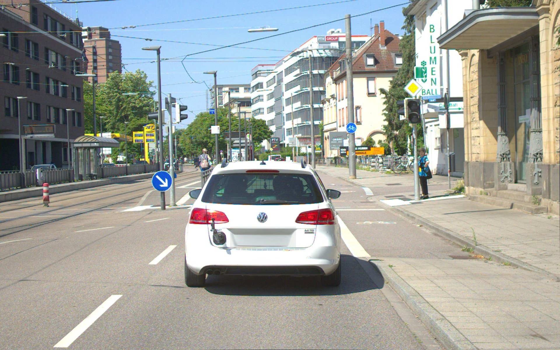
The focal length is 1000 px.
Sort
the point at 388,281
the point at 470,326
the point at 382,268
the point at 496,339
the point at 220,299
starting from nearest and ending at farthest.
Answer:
the point at 496,339 < the point at 470,326 < the point at 220,299 < the point at 388,281 < the point at 382,268

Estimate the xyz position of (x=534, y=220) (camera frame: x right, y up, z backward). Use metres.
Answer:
(5.07, -0.96, -19.78)

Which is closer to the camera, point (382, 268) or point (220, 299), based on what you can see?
point (220, 299)

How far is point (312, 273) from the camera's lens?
394 inches

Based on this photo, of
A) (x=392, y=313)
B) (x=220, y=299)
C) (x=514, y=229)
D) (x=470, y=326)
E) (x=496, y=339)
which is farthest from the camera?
(x=514, y=229)

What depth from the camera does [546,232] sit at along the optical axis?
17.1 m

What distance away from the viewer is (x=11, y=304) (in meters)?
10.5

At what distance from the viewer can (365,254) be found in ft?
50.1

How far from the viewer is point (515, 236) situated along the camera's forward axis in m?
17.2

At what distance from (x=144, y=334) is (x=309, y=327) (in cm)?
146

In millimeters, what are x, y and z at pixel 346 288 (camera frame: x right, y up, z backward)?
(741, -1269, -10899)

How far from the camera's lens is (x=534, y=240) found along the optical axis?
638 inches

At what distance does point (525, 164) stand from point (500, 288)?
1584 cm

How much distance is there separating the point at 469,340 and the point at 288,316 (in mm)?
2297

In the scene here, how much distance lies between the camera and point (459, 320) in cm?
872

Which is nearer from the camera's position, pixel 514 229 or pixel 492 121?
pixel 514 229

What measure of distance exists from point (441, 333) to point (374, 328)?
0.68 m

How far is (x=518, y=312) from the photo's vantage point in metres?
9.03

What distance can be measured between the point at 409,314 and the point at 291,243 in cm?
140

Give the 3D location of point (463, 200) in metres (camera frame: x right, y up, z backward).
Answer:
(5.22, -0.81, -28.10)

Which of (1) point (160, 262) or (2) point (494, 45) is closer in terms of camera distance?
(1) point (160, 262)

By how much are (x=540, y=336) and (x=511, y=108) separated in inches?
742

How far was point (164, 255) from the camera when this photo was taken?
49.8 feet
